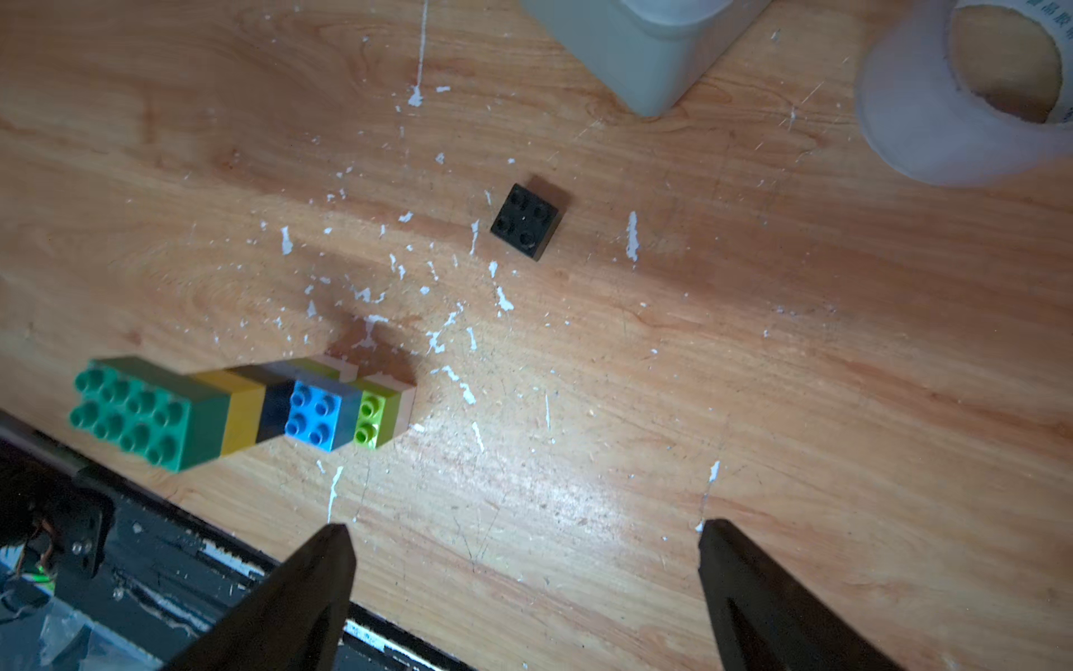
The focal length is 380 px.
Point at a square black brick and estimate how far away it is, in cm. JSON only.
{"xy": [527, 220], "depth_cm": 22.5}
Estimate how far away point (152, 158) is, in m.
0.32
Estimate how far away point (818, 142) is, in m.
0.21
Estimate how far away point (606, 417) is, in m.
0.24
